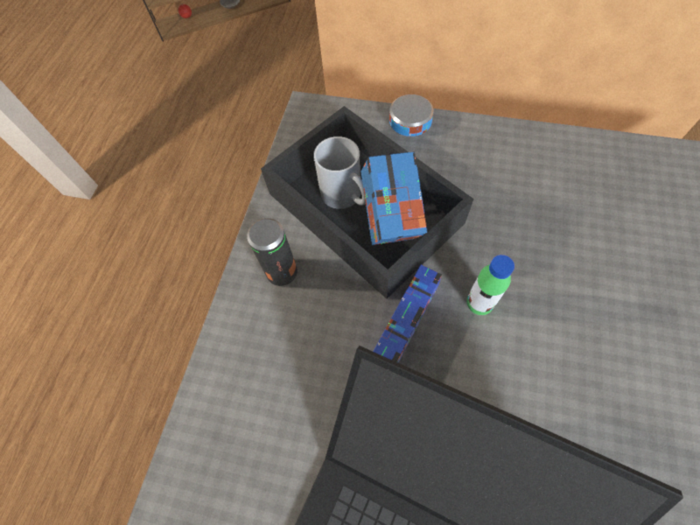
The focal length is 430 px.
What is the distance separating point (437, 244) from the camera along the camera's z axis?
2.347 feet

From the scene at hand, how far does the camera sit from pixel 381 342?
0.631 m

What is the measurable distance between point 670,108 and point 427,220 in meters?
0.764

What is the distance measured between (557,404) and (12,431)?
64.27 inches

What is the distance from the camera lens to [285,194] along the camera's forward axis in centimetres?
73.8

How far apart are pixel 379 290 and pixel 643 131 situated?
3.011 feet

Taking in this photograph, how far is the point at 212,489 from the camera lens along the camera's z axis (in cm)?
59.4

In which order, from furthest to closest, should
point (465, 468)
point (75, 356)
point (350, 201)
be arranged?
point (75, 356)
point (350, 201)
point (465, 468)

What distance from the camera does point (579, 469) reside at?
438mm

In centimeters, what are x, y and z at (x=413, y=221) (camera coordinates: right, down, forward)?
(9.2, -5.9, 62.8)

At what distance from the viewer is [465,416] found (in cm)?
46.5

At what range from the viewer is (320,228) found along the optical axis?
0.719m

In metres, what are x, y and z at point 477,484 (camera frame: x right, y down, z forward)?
(0.147, 0.257, 0.503)

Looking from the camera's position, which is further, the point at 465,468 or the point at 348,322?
the point at 348,322

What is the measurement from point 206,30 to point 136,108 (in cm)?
60.0

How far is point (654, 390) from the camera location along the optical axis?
62.6cm

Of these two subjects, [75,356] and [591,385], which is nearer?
[591,385]

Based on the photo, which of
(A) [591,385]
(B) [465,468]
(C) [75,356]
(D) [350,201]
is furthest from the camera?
(C) [75,356]

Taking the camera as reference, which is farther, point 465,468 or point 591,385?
point 591,385

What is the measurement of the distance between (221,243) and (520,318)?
1.274 meters

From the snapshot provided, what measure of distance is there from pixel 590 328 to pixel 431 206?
321 mm

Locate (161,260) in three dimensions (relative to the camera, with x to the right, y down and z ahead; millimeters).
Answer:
(-723, -8, 1668)

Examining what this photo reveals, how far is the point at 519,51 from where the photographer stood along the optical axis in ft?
3.310
